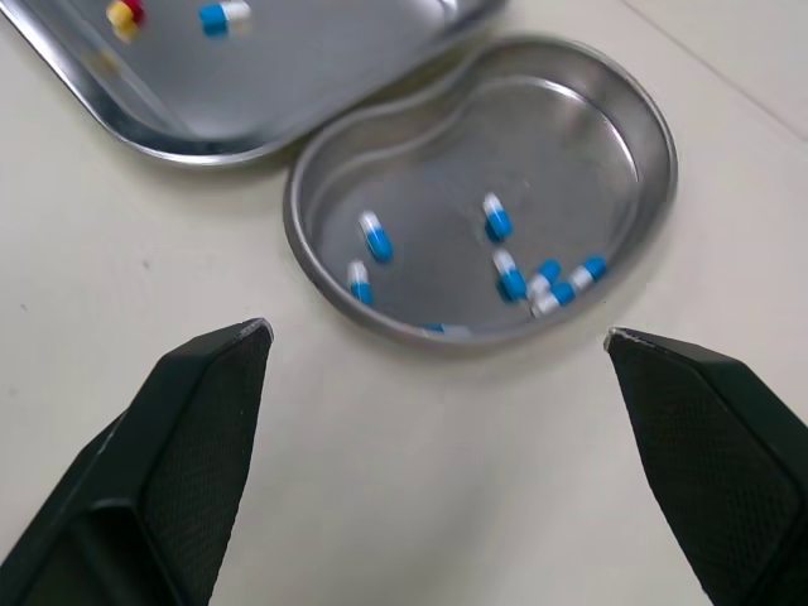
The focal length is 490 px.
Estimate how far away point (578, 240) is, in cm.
21.6
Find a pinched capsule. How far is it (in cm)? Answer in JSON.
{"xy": [511, 280], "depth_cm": 19.8}
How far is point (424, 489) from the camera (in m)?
0.163
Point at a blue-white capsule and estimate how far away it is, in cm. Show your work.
Pixel: (380, 245)
Edge pixels: (363, 212), (388, 261)
Span in the image = √((388 − 363)² + (261 − 212)²) = 55 px
Real span ≈ 2.3 cm
Depth = focal length × real span ÷ span in the image = 490 × 2.3 ÷ 55 = 20.5 cm
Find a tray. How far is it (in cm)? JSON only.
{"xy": [537, 123], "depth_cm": 23.7}
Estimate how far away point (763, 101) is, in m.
0.276
